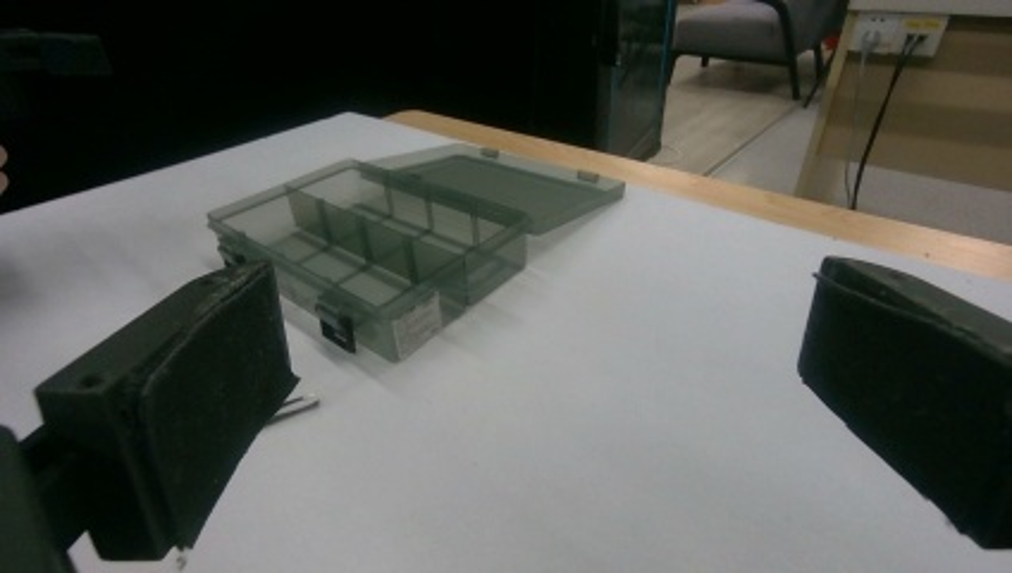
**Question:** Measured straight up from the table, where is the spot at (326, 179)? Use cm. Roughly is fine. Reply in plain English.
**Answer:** The spot at (326, 179) is 4 centimetres above the table.

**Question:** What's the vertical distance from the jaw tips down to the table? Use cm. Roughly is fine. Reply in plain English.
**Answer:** The tool tip's height over the table is 13 centimetres.

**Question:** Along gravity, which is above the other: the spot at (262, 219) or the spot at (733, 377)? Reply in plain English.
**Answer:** Of the spot at (262, 219) and the spot at (733, 377), the spot at (262, 219) is higher.

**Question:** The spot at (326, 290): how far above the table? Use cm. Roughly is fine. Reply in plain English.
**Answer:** Relative to the table, the height of the spot at (326, 290) is 4 centimetres.

